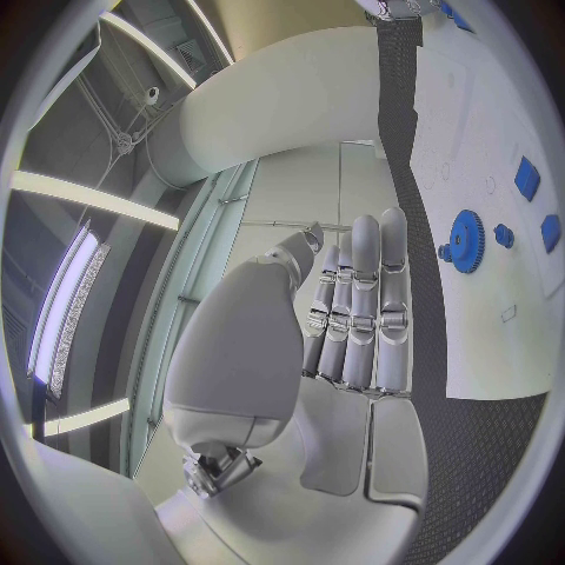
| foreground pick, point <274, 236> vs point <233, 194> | Point <274, 236> |
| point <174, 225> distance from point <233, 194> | 2.9 ft |
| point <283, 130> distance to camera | 3.5 ft |
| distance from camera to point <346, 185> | 4.0 ft |
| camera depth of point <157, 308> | 4.3 ft |
